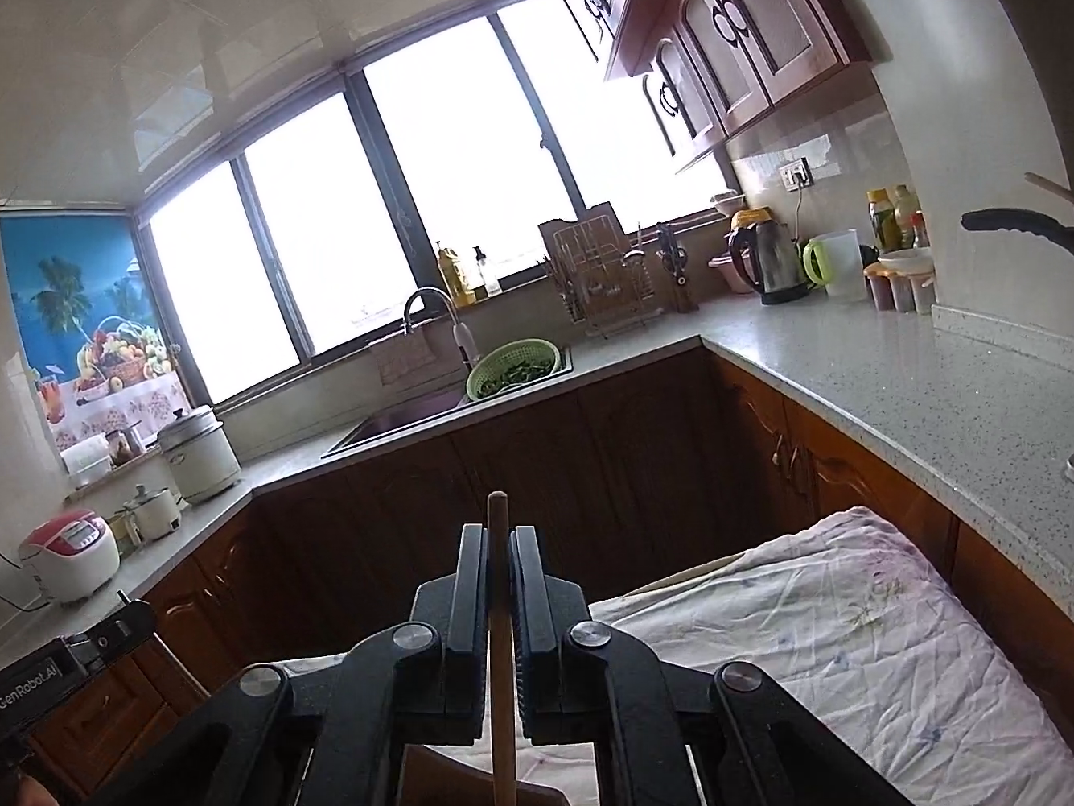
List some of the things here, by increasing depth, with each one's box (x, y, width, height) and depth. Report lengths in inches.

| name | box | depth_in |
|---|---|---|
| seasoning container | [889, 275, 29, 37] | 27.2 |
| seasoning container | [864, 262, 31, 49] | 29.2 |
| seasoning container | [867, 188, 35, 65] | 31.4 |
| electric kettle | [729, 219, 82, 86] | 44.9 |
| white rice cooker | [158, 406, 83, 98] | 60.1 |
| green plastic basket | [467, 339, 94, 62] | 62.6 |

